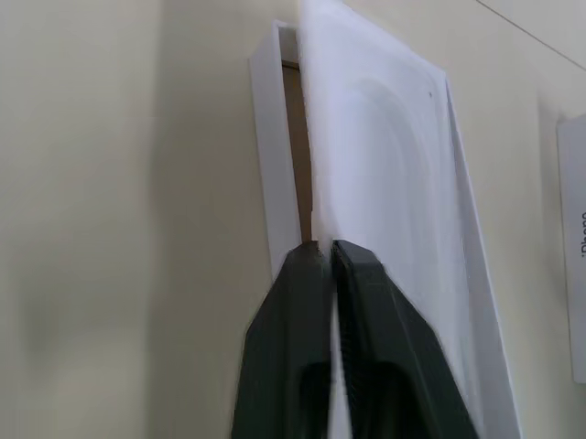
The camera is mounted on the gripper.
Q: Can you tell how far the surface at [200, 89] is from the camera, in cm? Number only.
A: 11
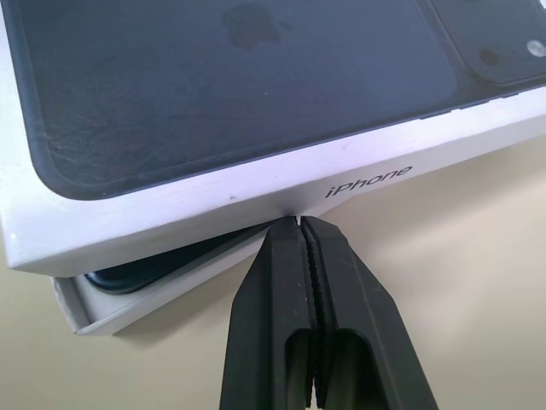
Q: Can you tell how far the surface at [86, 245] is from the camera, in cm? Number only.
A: 7
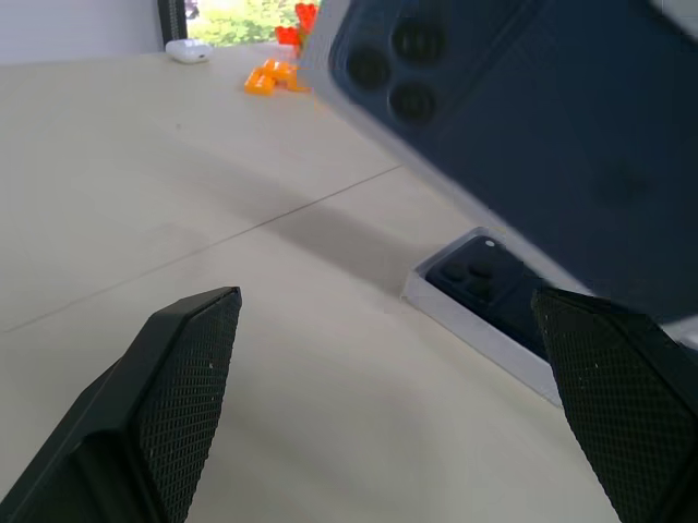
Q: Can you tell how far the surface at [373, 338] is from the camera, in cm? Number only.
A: 22
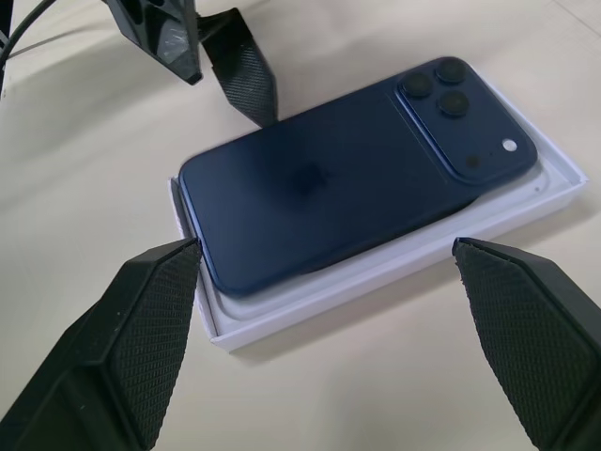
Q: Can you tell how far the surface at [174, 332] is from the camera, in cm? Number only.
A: 8
